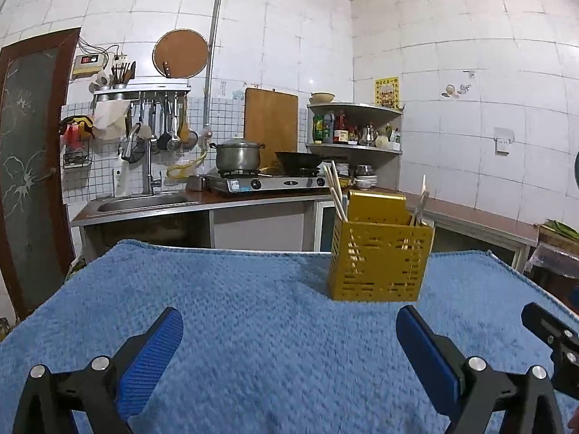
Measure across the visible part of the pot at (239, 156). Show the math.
Physical size ≈ 23.7 cm
Edge pixels: (215, 157), (260, 156)
Apparent size = √((260 - 215)² + (157 - 156)²) = 45 px
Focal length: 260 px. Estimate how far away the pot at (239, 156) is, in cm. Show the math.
Distance from the camera = focal length × physical size / apparent size = 260 × 23.7 / 45 = 136.9 cm
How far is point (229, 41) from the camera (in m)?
1.38
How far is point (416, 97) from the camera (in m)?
1.61
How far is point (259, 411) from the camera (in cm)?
20.2
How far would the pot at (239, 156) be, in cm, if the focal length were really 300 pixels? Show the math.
Distance from the camera = focal length × physical size / apparent size = 300 × 23.7 / 45 = 158.0 cm
